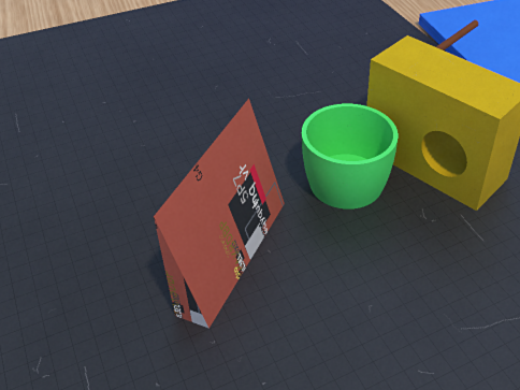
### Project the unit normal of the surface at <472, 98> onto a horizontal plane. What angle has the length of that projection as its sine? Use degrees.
0 deg.

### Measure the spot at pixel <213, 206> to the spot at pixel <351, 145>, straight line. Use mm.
117 millimetres.

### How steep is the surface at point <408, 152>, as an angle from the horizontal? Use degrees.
90 deg.

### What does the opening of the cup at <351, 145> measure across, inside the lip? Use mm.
48 millimetres.

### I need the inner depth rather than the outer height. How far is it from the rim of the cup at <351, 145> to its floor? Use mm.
34 millimetres.

